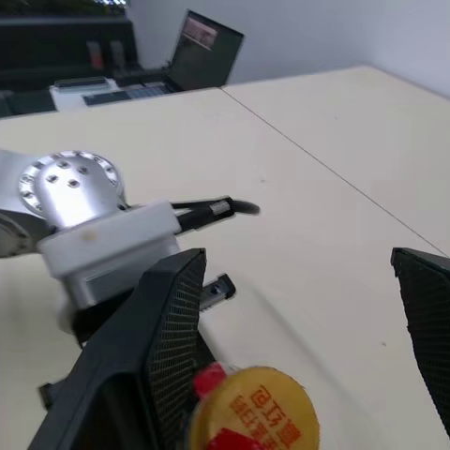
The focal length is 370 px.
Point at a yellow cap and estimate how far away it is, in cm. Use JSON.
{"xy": [261, 403], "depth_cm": 9.9}
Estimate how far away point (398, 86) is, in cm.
74.2
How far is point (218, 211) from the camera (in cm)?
18.5
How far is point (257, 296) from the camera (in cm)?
31.0
